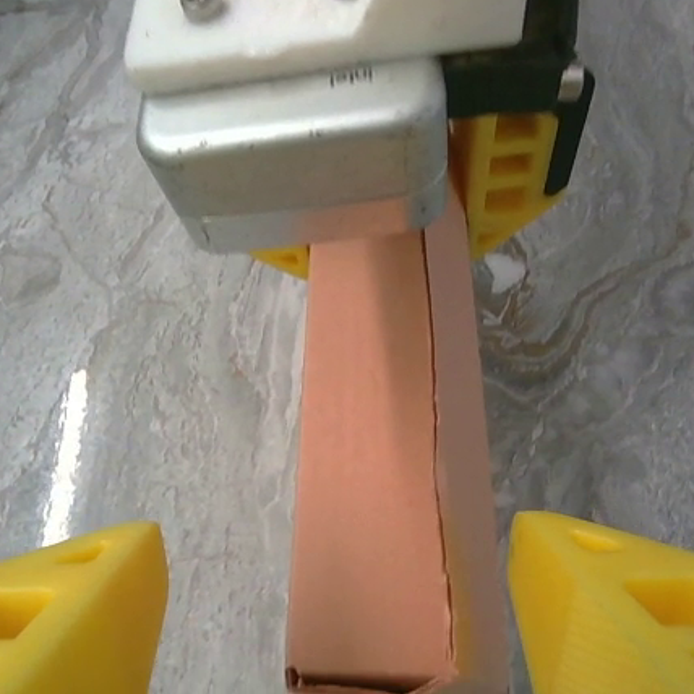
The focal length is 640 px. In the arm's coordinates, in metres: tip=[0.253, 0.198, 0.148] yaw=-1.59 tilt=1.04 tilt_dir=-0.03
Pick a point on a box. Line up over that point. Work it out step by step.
Box: at (368, 471)
Going straight down, the gripper lands at: (333, 588)
Offset right in the picture ~ 0.008 m
Offset up in the picture ~ 0.022 m
Picture right, in the arm's axes = (cos(yaw), sin(yaw)) = (cos(-1.59), sin(-1.59)) = (-0.019, -1.000)
Picture up, in the arm's axes = (-sin(yaw), cos(yaw)) = (1.000, -0.019)
Move = offset right * picture right + offset up * picture up = 0.008 * (-0.019, -1.000) + 0.022 * (1.000, -0.019) = (0.022, -0.008) m
Target = tip + move = (0.253, 0.198) + (0.022, -0.008) = (0.275, 0.190) m
Distance to move = sqrt(0.022**2 + (-0.008)**2) = 0.023 m
Lined up already (within 0.02 m)? 0.023 >= 0.02, so no
